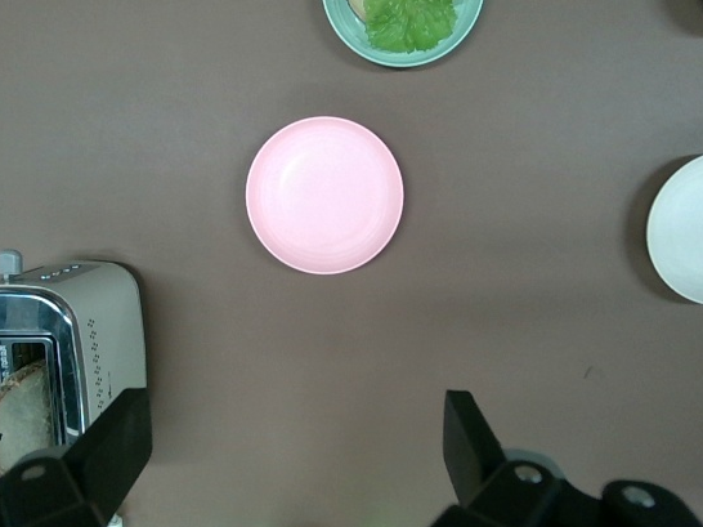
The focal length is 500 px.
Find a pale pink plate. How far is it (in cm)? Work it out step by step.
Location: (326, 191)
Opposite edges: (269, 139), (380, 250)
Span in the image = sqrt((380 - 269)^2 + (250 - 139)^2) = 157 px
Actual span ≈ 20.2 cm
Distance from the camera = focal length * actual span / span in the image = 500 * 20.2 / 157 = 64.3 cm
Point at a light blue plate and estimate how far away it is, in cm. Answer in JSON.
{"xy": [348, 23], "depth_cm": 62.8}
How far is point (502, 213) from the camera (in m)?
0.661
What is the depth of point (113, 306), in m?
0.612
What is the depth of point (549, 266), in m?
0.666
